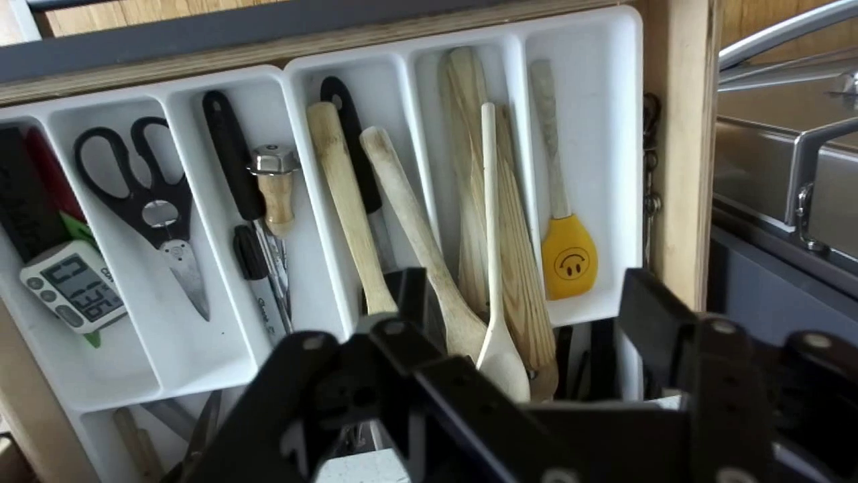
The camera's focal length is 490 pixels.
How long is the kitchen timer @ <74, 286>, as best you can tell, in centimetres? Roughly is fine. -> 9
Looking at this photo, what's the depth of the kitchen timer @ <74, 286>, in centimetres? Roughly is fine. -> 45
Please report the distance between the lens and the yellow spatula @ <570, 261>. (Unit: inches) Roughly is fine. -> 19
